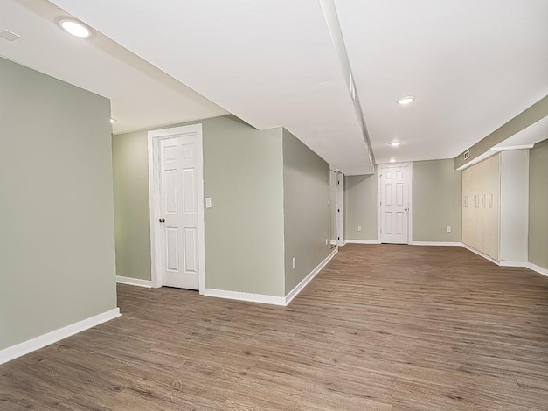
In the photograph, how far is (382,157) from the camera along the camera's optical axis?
21.6 feet

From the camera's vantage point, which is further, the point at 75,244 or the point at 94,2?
the point at 75,244

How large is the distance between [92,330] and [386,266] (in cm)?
445

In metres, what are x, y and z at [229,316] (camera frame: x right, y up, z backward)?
(-0.46, -1.15, -2.82)

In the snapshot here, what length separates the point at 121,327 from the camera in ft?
8.59

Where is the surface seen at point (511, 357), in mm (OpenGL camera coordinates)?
(1745, -1113, -1993)

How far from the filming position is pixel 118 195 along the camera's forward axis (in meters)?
4.03

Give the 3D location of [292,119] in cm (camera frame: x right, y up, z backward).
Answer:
(19, 87, -275)

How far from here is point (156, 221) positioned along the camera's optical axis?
382cm

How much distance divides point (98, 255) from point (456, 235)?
762 centimetres

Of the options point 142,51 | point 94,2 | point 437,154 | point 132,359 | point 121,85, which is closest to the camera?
point 94,2

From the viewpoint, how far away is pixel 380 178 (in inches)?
301

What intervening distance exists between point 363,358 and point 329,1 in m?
2.30

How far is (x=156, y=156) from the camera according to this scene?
3.82 meters

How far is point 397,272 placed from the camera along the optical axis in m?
4.51

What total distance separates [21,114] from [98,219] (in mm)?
1054

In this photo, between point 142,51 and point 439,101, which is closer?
point 142,51

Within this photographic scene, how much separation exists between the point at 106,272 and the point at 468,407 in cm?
309

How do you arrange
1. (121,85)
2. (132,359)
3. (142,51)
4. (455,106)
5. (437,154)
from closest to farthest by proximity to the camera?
(142,51)
(132,359)
(121,85)
(455,106)
(437,154)

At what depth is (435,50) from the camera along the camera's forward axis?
1.92 meters

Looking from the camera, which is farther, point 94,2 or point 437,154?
point 437,154

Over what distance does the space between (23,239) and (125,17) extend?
75.8 inches

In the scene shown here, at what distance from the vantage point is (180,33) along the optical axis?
136 cm
